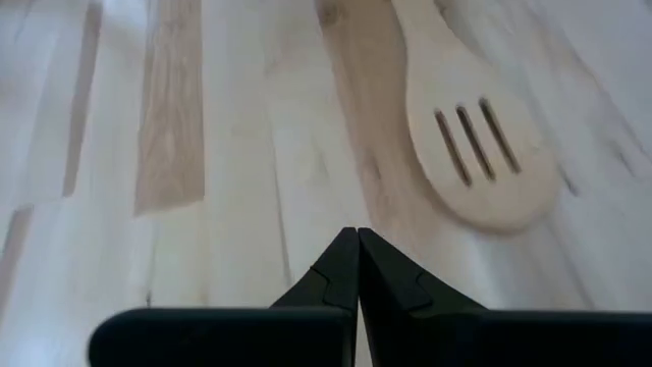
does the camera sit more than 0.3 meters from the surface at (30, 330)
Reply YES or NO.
NO
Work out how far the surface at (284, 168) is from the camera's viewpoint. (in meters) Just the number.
0.185
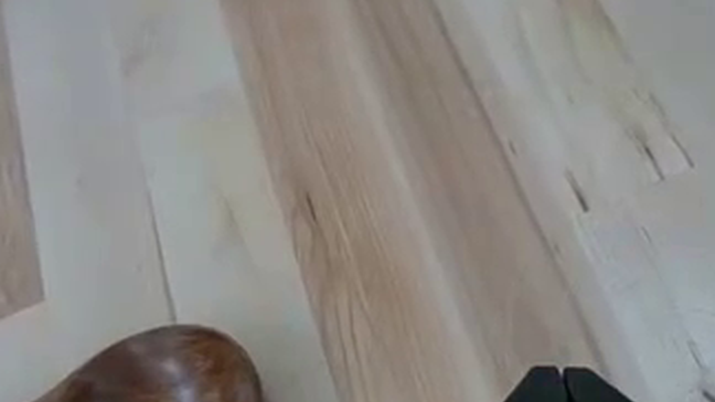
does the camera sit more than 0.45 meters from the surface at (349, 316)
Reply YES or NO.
NO
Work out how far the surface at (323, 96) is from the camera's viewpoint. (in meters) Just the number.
0.272
